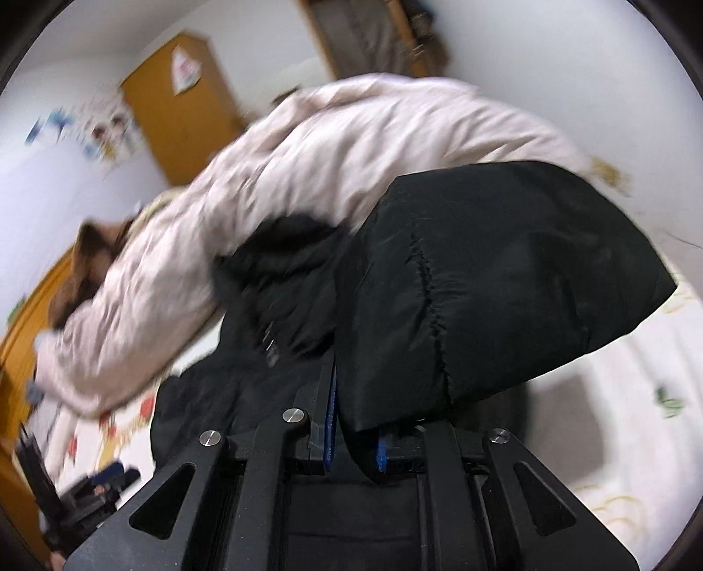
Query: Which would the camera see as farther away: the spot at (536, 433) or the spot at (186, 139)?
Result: the spot at (186, 139)
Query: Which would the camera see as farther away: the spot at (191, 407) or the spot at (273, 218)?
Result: the spot at (273, 218)
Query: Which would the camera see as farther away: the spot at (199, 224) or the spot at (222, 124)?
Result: the spot at (222, 124)
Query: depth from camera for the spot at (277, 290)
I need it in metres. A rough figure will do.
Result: about 0.45 m
